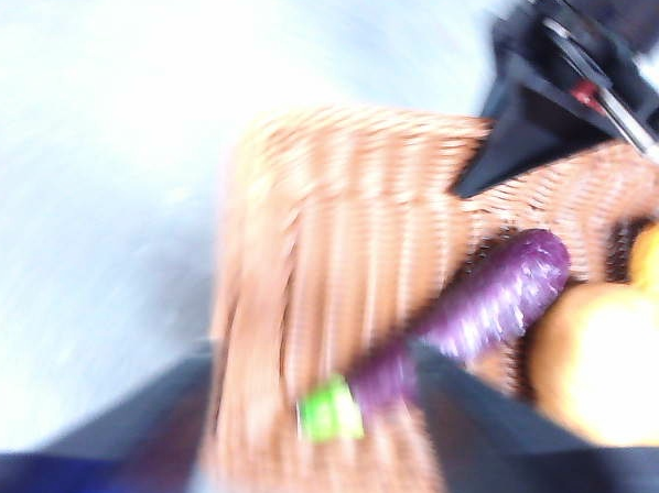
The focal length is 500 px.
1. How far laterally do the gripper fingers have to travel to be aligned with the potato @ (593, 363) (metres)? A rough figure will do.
0.15 m right
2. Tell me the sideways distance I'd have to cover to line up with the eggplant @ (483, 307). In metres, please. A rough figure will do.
0.09 m right
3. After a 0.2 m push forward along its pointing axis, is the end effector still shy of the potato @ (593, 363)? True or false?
False
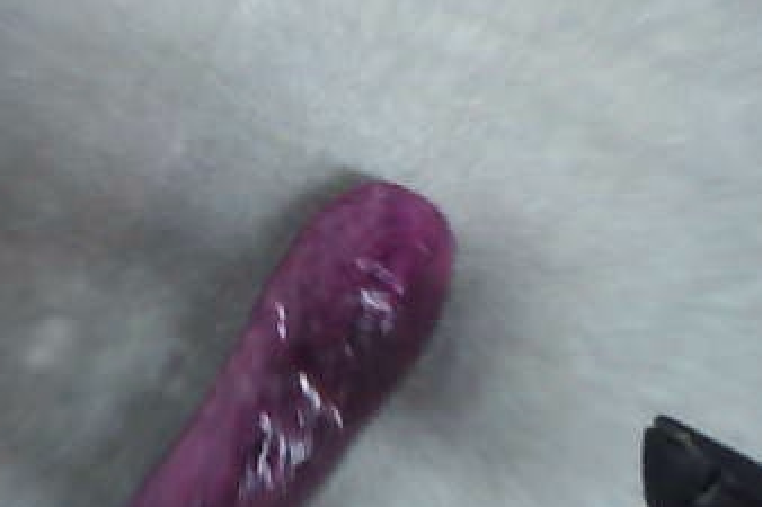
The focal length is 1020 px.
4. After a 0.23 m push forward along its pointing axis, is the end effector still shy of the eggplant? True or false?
False
